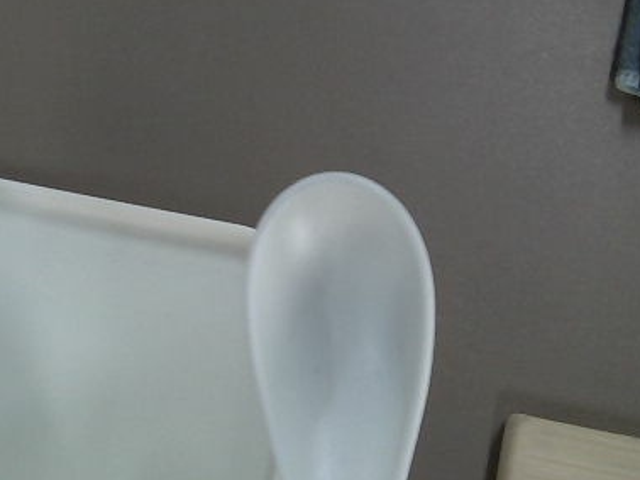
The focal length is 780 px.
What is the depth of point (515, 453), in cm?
30.4
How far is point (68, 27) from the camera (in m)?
0.353
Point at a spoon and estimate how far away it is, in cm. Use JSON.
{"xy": [341, 324], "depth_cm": 16.7}
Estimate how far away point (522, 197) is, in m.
0.324
